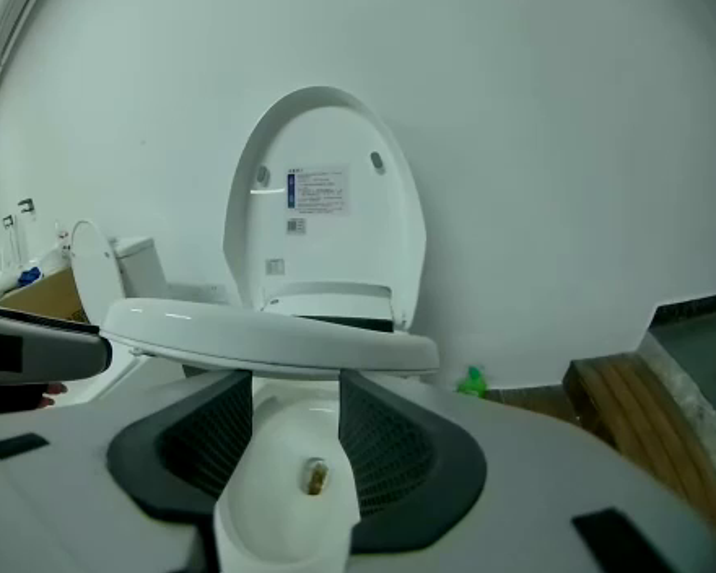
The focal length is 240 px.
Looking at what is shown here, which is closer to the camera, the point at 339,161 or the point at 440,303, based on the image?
the point at 339,161

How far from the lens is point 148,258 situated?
0.529 metres

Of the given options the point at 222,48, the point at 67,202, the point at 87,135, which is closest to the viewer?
the point at 222,48

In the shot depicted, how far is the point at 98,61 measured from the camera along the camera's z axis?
1.186 feet

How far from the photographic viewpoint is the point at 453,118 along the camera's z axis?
19.37 inches

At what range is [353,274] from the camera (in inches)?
21.84

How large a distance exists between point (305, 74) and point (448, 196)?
46.8 cm

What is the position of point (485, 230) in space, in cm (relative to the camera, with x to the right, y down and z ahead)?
(32.8, -13.2, 60.5)

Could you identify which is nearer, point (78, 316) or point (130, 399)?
point (130, 399)

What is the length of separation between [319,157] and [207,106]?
1.353 feet

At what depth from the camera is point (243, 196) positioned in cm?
49.0

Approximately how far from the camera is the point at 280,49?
16.82 inches

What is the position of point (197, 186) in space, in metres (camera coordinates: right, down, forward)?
(-0.497, -0.312, 0.614)

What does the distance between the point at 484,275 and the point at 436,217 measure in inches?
8.25

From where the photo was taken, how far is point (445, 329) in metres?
0.741

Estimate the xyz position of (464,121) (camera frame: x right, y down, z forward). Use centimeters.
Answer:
(26.8, -36.7, 49.2)

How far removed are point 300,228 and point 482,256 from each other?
47.2 cm

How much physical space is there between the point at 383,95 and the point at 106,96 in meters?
1.076

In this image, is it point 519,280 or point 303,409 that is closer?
point 303,409

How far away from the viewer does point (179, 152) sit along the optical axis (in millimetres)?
562

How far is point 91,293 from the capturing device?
502 millimetres

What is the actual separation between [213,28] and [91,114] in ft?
2.387

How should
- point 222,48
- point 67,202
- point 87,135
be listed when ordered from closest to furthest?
point 222,48, point 87,135, point 67,202
